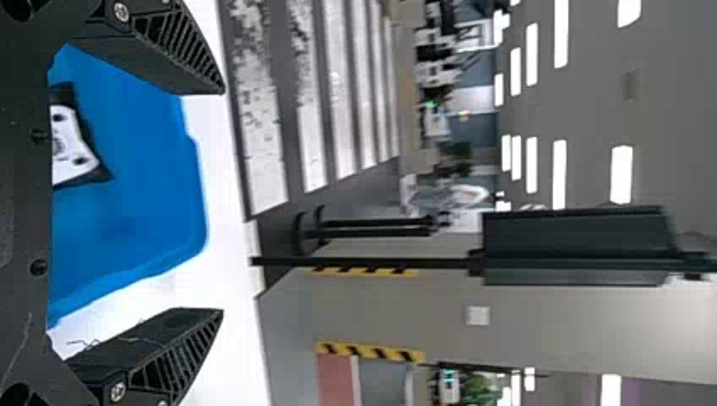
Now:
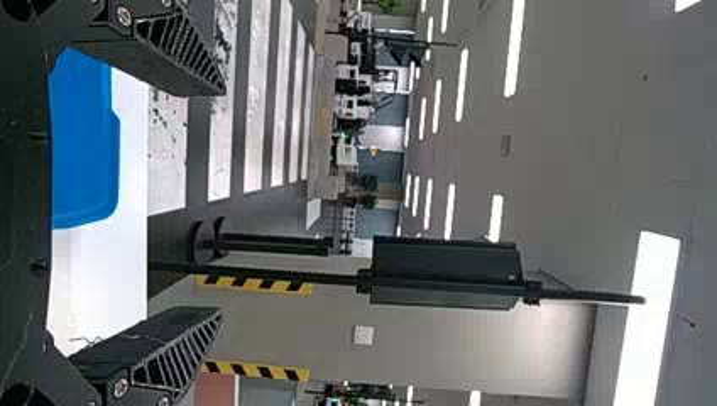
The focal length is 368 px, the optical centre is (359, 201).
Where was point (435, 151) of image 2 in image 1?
[535, 105]
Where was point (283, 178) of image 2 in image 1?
[374, 158]
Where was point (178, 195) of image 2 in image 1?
[279, 190]
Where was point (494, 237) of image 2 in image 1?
[622, 196]
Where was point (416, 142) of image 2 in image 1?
[509, 99]
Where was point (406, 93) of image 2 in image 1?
[493, 47]
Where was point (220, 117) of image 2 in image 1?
[307, 108]
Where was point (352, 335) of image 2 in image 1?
[464, 316]
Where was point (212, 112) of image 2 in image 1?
[298, 105]
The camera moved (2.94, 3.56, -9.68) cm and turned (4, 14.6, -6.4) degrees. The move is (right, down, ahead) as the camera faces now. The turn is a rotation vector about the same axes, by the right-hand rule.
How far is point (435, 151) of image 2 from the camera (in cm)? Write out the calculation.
Match in image 1: (535, 105)
Lens distortion: small
With the camera's turn undone = (535, 105) rotated by (-4, -14.6, 6.4) degrees = (436, 152)
Disparity in x = 436 - 435 = 1 px, too small to triangulate
Depth: about 798.9 cm
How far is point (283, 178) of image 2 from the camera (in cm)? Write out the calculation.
Match in image 1: (374, 158)
Lens distortion: small
With the camera's turn undone = (374, 158) rotated by (-4, -14.6, 6.4) degrees = (283, 180)
Disparity in y = 180 - 178 = 2 px, too small to triangulate
Depth: about 477.3 cm
